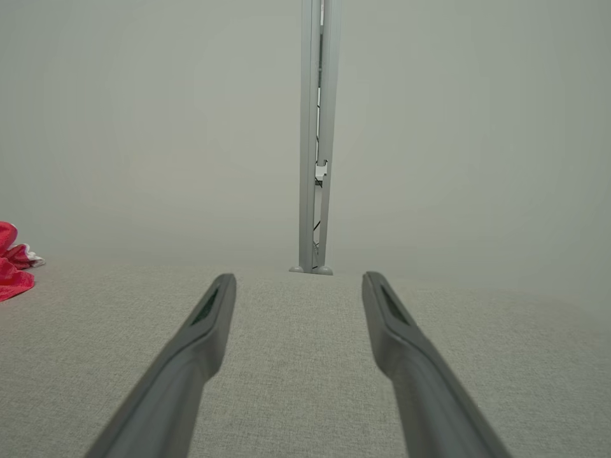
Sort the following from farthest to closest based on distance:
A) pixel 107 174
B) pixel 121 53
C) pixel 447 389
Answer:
pixel 107 174 > pixel 121 53 > pixel 447 389

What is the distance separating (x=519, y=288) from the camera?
0.749 m

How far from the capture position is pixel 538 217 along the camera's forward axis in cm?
69.8

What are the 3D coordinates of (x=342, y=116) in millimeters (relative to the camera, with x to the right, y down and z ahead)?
(77, -238, 687)

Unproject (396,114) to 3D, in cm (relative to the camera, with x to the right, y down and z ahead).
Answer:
(18.6, -23.6, 67.3)

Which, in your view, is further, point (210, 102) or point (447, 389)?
point (210, 102)

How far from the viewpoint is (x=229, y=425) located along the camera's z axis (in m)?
0.219

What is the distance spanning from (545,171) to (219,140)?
0.700m

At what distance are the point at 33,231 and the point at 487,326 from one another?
1099 mm

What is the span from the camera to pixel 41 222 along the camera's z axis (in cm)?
83.1

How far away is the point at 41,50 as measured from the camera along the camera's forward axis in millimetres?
693

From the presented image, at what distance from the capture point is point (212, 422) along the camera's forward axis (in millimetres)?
220

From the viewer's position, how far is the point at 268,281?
0.453m

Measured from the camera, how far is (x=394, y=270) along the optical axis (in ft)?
2.559

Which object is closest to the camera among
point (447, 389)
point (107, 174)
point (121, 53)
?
point (447, 389)

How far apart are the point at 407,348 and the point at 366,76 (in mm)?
680

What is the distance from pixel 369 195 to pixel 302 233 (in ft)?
0.598

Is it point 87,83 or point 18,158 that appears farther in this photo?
point 18,158

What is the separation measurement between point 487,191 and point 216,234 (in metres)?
0.635

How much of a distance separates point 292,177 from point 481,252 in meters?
0.473

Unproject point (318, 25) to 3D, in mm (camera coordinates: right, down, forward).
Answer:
(24, -396, 639)

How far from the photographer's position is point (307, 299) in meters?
0.400
